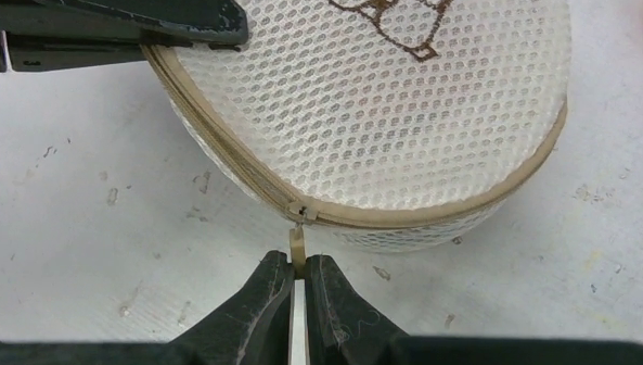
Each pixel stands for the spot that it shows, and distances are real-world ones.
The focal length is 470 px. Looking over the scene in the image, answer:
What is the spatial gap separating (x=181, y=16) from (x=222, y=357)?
0.12 meters

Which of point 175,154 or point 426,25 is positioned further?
point 175,154

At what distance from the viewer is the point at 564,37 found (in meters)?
0.17

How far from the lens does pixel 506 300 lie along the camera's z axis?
9.66 inches

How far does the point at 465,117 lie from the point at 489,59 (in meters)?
0.02

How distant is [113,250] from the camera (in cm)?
28.2

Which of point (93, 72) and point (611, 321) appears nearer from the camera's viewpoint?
point (611, 321)

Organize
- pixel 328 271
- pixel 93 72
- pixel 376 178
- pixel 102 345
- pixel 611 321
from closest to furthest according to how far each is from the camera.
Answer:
pixel 102 345 → pixel 328 271 → pixel 376 178 → pixel 611 321 → pixel 93 72

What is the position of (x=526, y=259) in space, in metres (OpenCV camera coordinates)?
(0.109, 0.041, 0.251)

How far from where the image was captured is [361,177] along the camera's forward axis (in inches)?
6.03

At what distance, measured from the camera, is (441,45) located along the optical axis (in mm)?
166

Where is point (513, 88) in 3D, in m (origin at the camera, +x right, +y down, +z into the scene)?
(0.064, -0.031, 0.161)

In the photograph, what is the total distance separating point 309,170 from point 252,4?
6.5cm

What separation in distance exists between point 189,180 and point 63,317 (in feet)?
0.36

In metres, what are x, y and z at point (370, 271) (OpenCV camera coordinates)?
(0.027, 0.049, 0.259)

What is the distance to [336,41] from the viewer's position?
0.17 metres

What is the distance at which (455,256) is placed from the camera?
0.840 ft

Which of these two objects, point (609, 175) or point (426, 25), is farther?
point (609, 175)

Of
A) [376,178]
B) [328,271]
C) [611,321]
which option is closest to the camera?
[328,271]

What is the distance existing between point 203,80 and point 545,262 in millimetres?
198

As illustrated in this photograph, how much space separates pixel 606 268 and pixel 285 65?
0.652 ft

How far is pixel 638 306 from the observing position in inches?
9.33

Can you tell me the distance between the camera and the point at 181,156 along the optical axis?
0.30 metres
